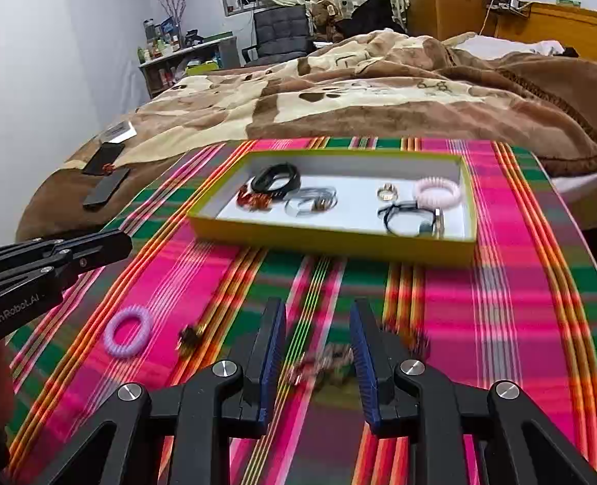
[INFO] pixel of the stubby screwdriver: no stubby screwdriver visible
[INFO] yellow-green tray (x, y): (x=333, y=239)
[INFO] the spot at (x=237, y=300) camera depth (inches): 10.4
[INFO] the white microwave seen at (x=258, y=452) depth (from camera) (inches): not found
